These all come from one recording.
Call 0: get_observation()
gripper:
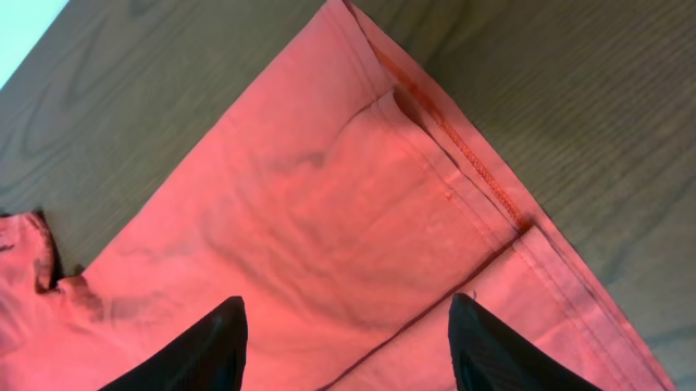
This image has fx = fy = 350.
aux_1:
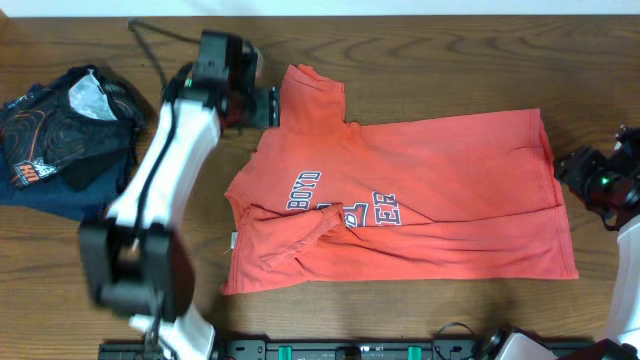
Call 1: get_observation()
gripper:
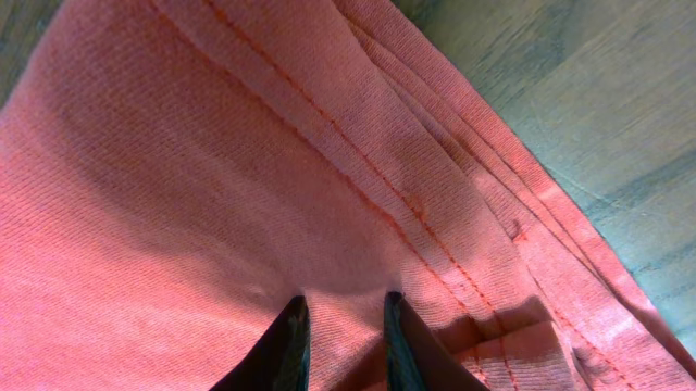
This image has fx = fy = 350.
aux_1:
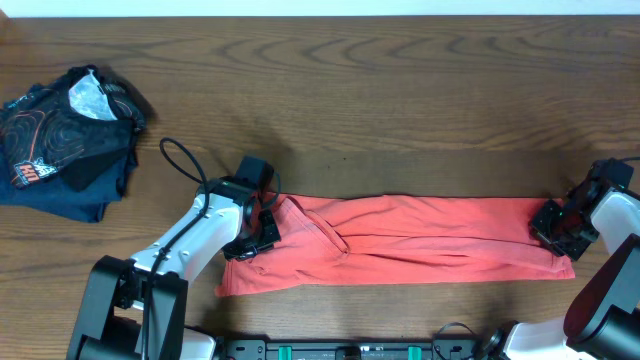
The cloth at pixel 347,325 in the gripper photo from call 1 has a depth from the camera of 94 mm.
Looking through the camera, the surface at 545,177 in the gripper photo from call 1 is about 76 mm away.
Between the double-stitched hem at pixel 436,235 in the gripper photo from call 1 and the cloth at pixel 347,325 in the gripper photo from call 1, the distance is 36 mm.
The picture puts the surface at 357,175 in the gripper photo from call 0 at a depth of 266 mm.
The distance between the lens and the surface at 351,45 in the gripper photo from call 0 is 271 mm.
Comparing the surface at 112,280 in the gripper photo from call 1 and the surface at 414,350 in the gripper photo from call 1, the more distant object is the surface at 112,280 in the gripper photo from call 1.
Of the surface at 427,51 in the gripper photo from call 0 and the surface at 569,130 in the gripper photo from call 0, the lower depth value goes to the surface at 569,130 in the gripper photo from call 0.
